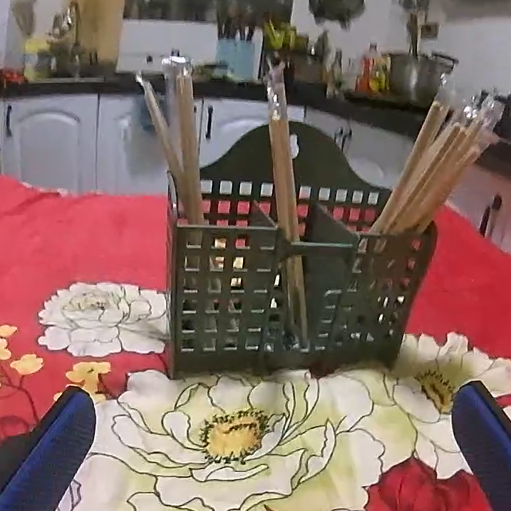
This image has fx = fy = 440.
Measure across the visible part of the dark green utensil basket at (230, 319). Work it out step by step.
Real span ≈ 17.4 cm
Edge pixels: (295, 123), (305, 367)
Span in the image = sqrt((305 - 295)^2 + (367 - 123)^2) = 244 px
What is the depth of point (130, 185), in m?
1.677
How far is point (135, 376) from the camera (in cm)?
26.8
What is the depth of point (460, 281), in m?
0.460
